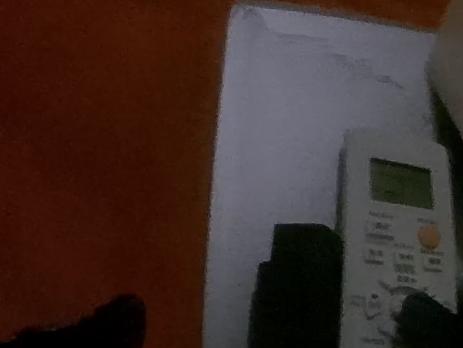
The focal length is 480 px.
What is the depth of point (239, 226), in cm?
17.9
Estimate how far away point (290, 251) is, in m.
0.164
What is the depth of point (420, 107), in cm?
21.1
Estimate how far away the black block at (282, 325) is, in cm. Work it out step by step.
Physical size ≈ 3.0 cm
Opposite edges: (250, 323), (339, 331)
Size in pixels = sqrt((339 - 250)^2 + (331 - 323)^2) = 89 px
Distance from the camera = focal length * physical size / size in pixels = 480 * 3.0 / 89 = 16.2 cm
